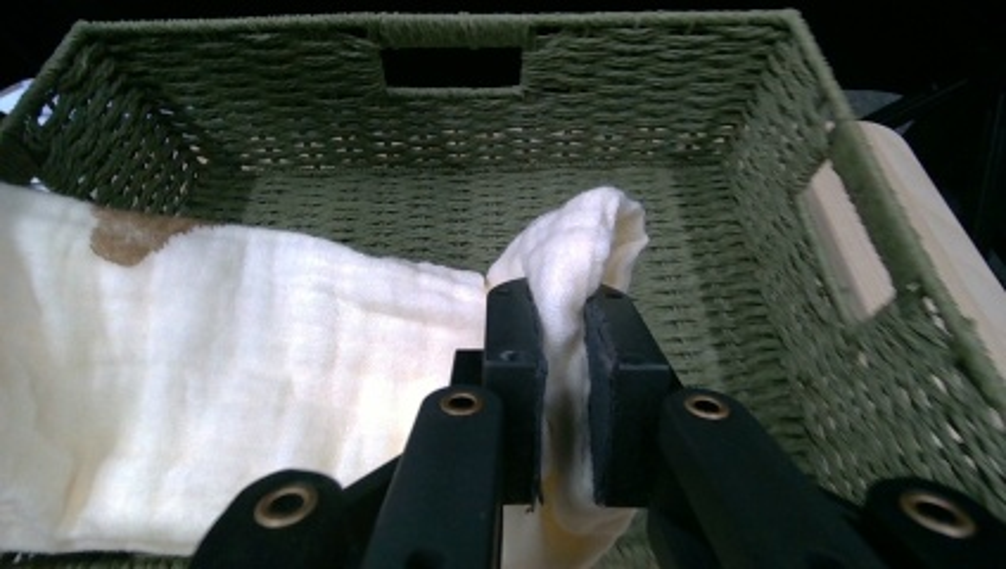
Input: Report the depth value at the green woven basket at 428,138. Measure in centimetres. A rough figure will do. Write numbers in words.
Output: thirty-four centimetres
